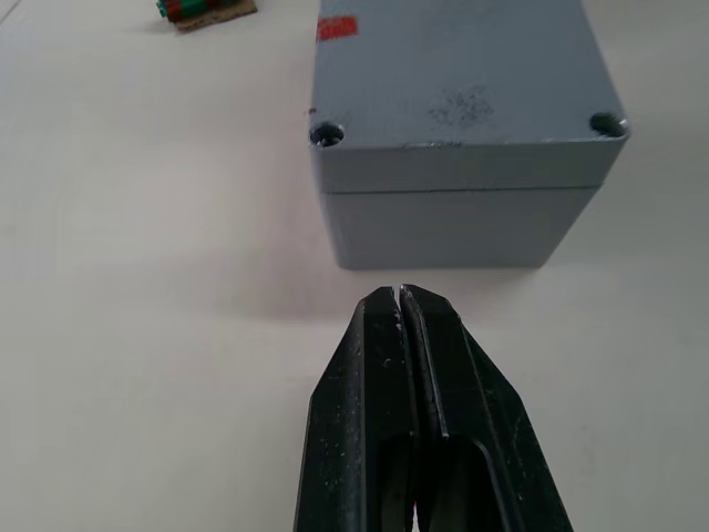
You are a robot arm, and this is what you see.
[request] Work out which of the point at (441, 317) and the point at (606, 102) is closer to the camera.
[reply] point at (441, 317)
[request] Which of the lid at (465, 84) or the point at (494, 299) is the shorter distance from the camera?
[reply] lid at (465, 84)
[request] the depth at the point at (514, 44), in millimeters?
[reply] 113
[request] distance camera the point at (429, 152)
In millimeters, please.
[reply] 99
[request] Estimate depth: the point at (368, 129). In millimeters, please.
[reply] 101
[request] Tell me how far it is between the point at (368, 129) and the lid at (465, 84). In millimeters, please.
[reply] 29
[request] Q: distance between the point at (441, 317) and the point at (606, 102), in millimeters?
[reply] 69
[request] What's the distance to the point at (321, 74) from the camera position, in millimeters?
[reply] 111
